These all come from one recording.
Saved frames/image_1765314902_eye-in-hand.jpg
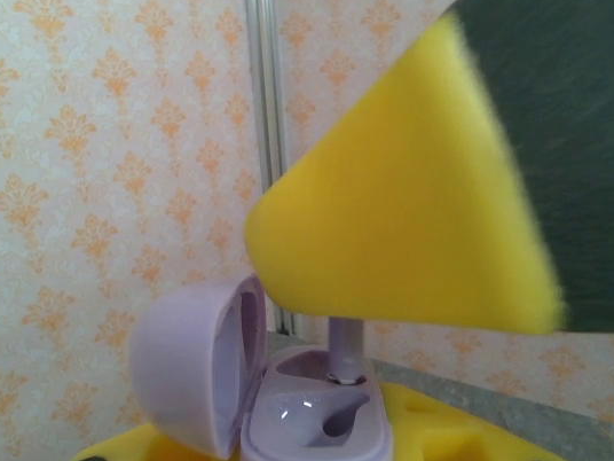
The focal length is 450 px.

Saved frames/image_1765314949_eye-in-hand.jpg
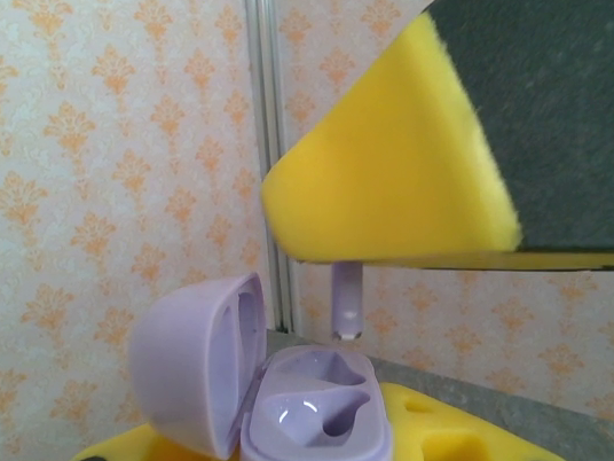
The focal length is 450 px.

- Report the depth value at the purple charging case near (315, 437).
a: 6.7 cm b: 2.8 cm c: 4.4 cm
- a
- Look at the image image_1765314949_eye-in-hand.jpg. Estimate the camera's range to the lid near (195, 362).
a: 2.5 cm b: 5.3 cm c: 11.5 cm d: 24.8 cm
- b
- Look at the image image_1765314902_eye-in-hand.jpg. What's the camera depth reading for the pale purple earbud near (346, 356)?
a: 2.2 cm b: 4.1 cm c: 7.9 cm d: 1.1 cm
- c
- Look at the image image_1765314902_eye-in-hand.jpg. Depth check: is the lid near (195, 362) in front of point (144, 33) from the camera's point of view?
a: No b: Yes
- b
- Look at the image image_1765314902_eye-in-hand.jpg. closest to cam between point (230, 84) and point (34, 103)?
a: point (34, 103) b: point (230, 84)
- a
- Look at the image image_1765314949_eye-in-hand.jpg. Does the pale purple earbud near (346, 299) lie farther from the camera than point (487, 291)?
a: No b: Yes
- a
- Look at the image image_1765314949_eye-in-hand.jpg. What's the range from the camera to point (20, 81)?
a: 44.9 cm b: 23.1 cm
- a
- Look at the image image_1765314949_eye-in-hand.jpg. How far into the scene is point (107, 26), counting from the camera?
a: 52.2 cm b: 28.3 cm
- a
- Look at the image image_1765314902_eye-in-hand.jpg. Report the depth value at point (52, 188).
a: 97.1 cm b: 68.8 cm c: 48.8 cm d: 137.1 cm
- c
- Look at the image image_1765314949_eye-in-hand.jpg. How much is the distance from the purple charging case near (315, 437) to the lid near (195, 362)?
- 2.6 cm
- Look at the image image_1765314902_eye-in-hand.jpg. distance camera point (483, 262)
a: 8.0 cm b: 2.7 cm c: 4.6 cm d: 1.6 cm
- c
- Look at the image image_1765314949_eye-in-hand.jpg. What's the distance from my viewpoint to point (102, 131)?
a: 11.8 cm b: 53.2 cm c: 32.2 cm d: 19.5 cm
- b
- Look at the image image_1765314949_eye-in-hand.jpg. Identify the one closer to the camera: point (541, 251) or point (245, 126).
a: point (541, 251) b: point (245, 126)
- a
